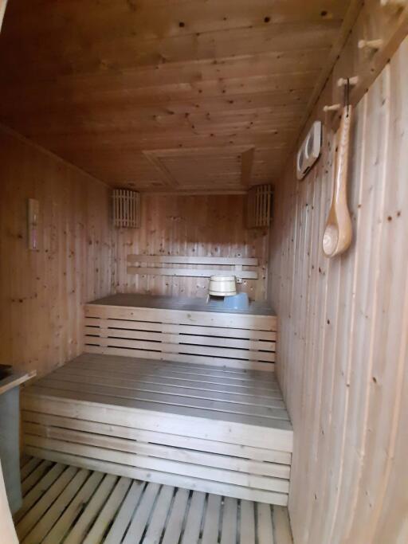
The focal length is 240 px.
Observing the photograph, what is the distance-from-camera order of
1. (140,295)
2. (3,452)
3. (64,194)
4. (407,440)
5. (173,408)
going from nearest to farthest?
(407,440), (3,452), (173,408), (64,194), (140,295)

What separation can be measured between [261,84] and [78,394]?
7.53ft

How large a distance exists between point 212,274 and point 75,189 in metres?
1.85

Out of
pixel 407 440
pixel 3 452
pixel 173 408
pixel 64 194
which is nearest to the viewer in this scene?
pixel 407 440

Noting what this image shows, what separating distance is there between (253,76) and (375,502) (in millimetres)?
1638

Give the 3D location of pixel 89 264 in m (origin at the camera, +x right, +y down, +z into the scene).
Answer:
(-1.29, -0.09, 2.66)

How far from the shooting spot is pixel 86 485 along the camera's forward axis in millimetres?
1547

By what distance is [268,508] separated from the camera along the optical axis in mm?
1426

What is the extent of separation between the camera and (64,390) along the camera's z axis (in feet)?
5.90

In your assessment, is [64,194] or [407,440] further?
[64,194]

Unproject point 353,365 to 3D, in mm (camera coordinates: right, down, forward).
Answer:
(481, 300, 759)

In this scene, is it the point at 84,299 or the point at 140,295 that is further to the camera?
the point at 140,295

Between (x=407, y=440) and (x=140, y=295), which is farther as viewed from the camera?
(x=140, y=295)

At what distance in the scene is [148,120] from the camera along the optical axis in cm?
153

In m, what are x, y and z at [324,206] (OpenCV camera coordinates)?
(0.53, -0.29, 1.04)

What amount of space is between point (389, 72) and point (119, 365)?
247 centimetres

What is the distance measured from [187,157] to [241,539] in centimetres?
259

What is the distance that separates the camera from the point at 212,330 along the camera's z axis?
2.26 metres

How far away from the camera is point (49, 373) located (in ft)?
6.73

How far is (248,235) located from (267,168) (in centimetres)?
99

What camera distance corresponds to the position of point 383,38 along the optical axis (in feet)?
2.06

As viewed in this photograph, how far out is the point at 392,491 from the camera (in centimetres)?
54

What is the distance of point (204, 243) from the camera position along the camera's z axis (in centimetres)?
324
